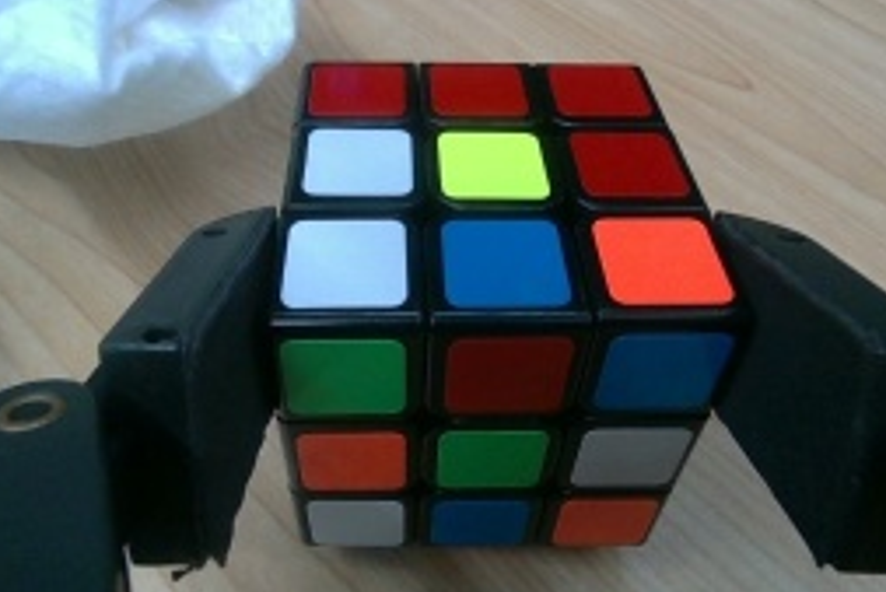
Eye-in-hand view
Would you mind estimating how wide the multicoloured plastic puzzle cube at pixel (506, 320) is?

about 4.7 cm

